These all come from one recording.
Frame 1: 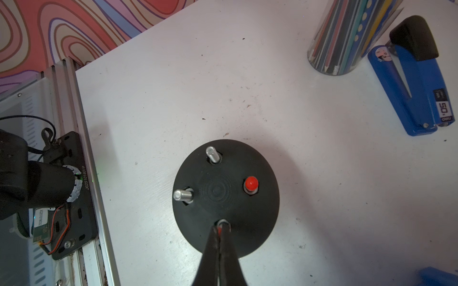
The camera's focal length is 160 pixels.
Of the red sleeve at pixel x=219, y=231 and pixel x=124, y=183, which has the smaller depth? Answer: The red sleeve at pixel x=219, y=231.
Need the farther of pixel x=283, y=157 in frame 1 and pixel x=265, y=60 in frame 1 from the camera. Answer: Pixel x=265, y=60 in frame 1.
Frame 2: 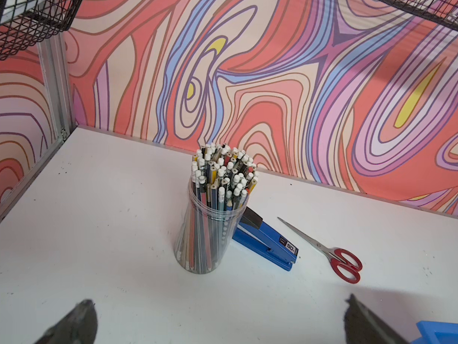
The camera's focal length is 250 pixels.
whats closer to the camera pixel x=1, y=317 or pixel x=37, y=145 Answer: Pixel x=1, y=317.
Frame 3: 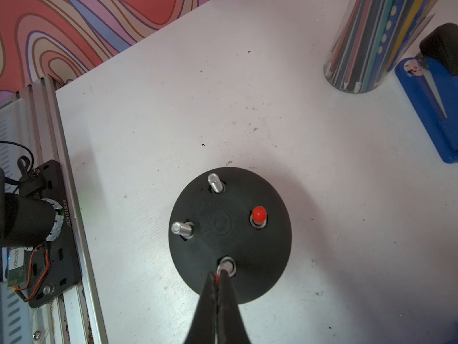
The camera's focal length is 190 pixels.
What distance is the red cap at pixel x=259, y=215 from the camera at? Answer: About 12 centimetres.
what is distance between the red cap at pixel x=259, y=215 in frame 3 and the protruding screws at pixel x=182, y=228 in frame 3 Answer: About 5 centimetres.
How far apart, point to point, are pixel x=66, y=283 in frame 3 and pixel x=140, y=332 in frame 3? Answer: About 12 centimetres.
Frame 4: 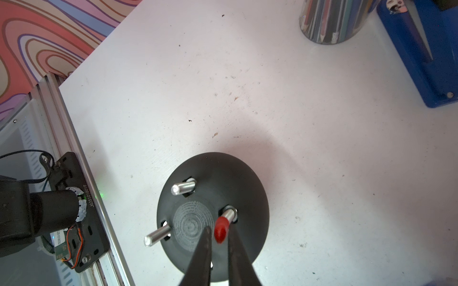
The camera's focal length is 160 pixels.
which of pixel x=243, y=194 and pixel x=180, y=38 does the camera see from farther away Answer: Pixel x=180, y=38.
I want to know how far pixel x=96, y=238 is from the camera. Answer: About 27 centimetres.
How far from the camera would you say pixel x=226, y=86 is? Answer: About 27 centimetres.
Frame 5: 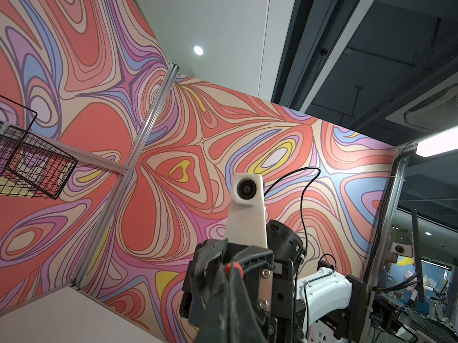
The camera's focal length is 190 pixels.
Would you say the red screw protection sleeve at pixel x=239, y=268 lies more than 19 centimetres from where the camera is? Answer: No.
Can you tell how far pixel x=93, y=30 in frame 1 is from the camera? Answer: About 39 centimetres.
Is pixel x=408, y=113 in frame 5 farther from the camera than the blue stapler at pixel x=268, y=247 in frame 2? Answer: Yes.
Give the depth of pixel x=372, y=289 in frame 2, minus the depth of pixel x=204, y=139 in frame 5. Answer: -36 centimetres.
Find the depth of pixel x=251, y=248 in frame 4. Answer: About 14 centimetres.
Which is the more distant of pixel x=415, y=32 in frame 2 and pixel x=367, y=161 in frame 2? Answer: Pixel x=367, y=161 in frame 2.
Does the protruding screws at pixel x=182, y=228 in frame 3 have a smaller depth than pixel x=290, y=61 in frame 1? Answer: Yes.
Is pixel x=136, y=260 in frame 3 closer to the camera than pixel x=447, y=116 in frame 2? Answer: Yes.
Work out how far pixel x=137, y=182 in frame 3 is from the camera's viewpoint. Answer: About 29 centimetres.
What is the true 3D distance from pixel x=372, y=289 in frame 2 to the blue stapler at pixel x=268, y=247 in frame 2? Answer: About 21 centimetres.
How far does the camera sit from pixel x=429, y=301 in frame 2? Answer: About 50 centimetres.
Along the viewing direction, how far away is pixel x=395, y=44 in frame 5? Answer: About 223 centimetres.
